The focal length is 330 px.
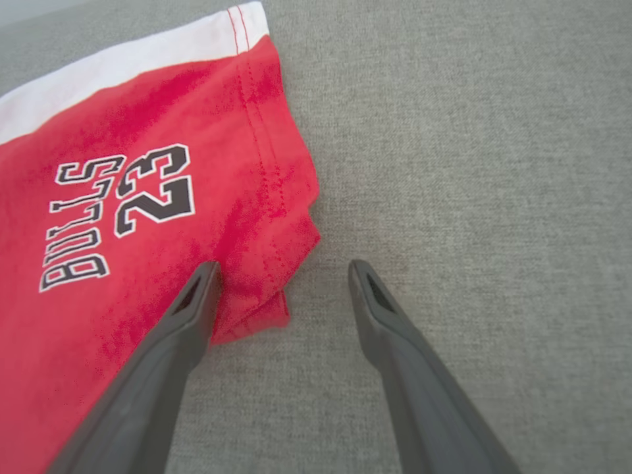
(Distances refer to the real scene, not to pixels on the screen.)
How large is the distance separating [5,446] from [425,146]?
16.7cm

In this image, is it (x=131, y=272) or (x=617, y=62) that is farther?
(x=617, y=62)

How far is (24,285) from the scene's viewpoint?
0.101 meters

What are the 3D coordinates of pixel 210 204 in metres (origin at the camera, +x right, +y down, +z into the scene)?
(-0.034, -0.010, 0.101)

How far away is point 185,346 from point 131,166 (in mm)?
76

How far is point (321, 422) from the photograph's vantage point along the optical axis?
0.314 feet

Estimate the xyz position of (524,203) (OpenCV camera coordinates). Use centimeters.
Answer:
(6.9, -1.1, 11.1)

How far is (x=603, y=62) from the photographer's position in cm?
12.9

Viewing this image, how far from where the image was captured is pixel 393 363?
7.5 centimetres

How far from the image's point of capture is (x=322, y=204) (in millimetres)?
118

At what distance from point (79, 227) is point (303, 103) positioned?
9.9 cm

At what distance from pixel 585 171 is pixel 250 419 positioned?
138 mm

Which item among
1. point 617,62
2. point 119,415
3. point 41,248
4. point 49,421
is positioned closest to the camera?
point 119,415

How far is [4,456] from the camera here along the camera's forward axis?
83 mm

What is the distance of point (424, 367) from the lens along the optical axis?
2.83 inches

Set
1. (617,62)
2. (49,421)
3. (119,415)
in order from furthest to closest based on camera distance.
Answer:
(617,62)
(49,421)
(119,415)

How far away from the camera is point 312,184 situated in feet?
0.363

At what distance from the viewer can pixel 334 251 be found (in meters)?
0.111

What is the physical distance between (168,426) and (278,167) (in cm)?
8.0

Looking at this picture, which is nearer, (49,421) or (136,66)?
(49,421)

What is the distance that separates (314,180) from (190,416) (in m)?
0.087

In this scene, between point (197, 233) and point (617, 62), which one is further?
point (617, 62)

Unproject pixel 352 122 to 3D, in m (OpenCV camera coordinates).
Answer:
(0.014, -0.046, 0.129)
